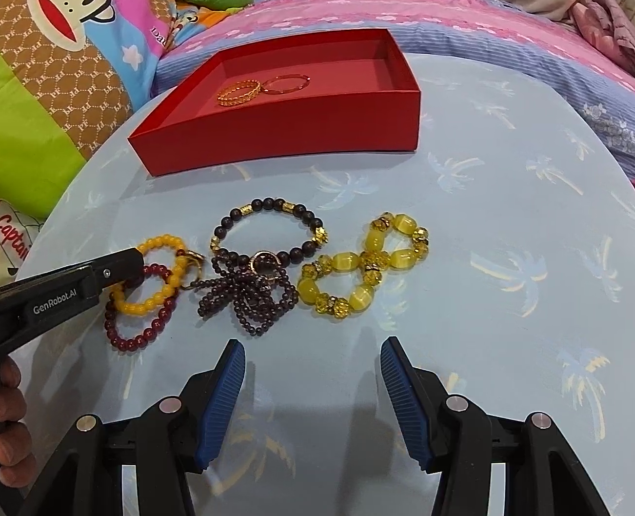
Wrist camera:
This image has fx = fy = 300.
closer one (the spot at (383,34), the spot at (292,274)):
spot at (292,274)
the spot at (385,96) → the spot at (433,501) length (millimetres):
226
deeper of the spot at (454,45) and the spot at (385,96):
spot at (454,45)
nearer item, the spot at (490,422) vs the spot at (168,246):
spot at (490,422)
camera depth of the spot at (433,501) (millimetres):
90
